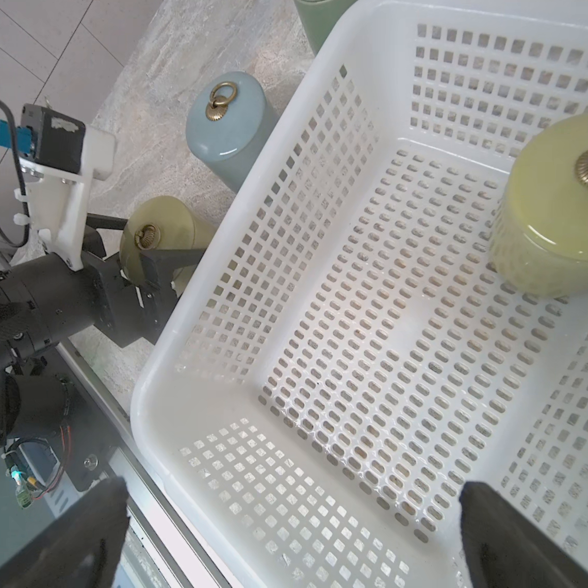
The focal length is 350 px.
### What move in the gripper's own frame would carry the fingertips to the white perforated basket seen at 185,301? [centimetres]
left: 8.2 centimetres, down: 3.3 centimetres, forward: 16.6 centimetres

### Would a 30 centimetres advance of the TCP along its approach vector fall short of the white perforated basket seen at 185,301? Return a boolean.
false

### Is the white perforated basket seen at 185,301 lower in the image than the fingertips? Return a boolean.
false

